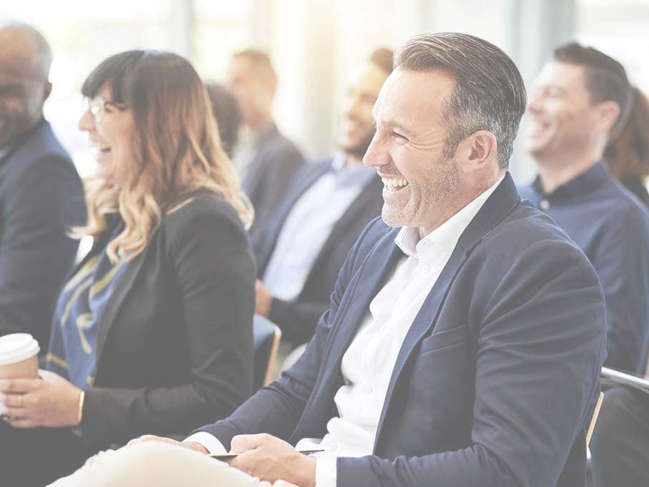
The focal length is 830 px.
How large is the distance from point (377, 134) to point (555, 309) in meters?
0.43

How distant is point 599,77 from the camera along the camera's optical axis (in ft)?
8.90

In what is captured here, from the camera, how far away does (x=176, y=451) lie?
47.3 inches

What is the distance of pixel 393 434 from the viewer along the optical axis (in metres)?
1.33

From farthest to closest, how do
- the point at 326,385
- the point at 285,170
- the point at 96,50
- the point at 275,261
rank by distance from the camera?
the point at 96,50, the point at 285,170, the point at 275,261, the point at 326,385

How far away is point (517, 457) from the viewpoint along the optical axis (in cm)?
118

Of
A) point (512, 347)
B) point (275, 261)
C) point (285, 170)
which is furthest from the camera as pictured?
point (285, 170)

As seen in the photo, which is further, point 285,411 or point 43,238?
point 43,238

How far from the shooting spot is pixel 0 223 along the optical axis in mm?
2249

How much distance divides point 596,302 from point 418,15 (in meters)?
3.35

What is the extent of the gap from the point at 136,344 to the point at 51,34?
3.26 m

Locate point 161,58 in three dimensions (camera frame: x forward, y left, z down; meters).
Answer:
(1.88, 0.37, -0.42)

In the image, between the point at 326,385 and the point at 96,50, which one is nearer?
the point at 326,385

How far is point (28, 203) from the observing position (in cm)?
220

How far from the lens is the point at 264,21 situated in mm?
5217

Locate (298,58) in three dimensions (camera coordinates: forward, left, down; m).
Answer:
(4.92, 0.15, -1.09)

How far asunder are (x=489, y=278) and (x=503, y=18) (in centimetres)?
302

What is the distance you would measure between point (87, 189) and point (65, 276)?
10.1 inches

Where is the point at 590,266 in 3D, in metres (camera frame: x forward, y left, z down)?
(1.23, -0.39, 0.03)

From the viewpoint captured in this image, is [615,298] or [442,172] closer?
[442,172]

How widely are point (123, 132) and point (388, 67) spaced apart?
1.70 metres

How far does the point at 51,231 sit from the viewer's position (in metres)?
2.21

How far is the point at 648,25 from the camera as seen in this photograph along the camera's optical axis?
4.07m
